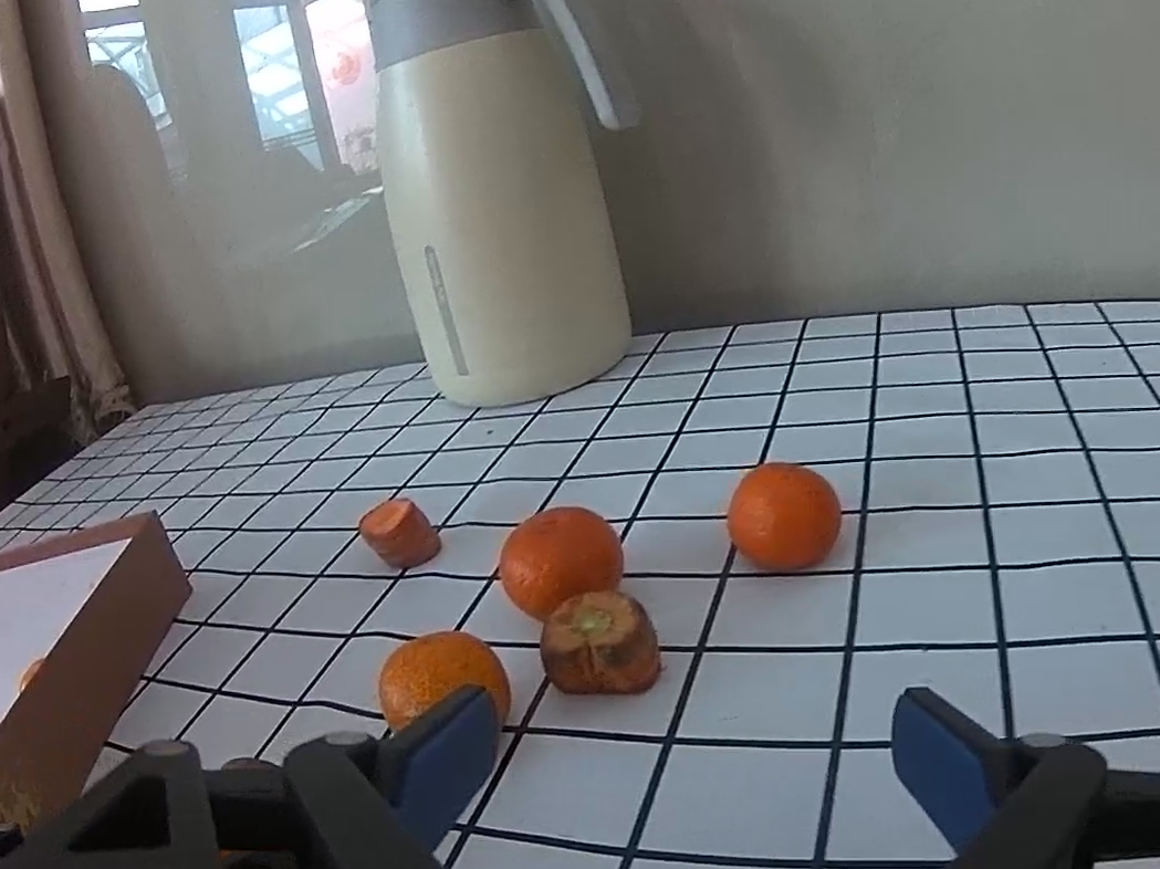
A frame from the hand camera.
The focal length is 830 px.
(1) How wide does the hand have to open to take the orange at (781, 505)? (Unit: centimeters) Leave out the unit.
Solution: 3.8
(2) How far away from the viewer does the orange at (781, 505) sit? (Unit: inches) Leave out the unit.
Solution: 10.8
